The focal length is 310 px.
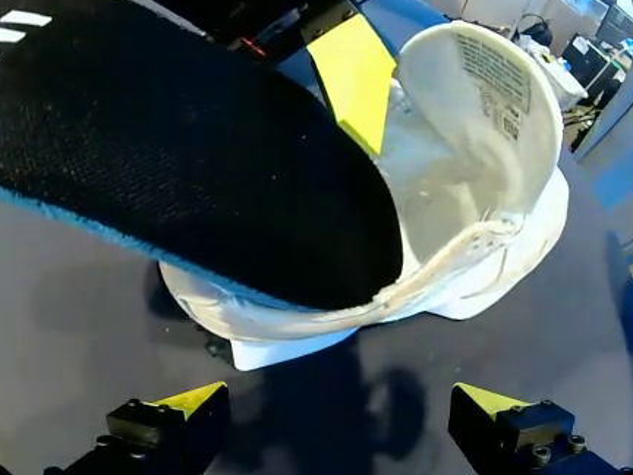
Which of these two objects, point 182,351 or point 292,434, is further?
point 182,351

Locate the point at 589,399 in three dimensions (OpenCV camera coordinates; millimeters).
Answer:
(238, 135, 162)

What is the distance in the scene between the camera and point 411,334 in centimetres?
19.4

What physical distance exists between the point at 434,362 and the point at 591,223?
252mm

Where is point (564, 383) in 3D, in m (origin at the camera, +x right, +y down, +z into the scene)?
(0.203, 0.115, 0.172)

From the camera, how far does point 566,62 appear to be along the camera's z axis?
1.464 metres

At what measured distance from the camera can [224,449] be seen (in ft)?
0.517

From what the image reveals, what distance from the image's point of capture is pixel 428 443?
0.160 m

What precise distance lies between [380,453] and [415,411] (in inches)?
1.44

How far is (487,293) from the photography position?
0.621 feet

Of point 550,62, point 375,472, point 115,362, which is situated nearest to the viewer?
point 375,472

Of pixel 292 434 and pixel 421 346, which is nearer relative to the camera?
pixel 292 434

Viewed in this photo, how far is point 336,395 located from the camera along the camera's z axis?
0.577ft

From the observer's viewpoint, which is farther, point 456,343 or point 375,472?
point 456,343

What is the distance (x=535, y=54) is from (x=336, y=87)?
2440 millimetres

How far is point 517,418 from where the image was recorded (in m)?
0.059

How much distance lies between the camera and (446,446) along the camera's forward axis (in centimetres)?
15.8

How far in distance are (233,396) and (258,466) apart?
49mm

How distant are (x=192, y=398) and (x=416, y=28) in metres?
0.527

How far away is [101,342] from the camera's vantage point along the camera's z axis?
7.27 inches

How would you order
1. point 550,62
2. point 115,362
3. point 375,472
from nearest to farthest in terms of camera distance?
point 375,472 < point 115,362 < point 550,62

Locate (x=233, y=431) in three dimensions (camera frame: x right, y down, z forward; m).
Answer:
(-0.055, 0.121, 0.163)

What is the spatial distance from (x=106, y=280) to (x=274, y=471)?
18.9cm
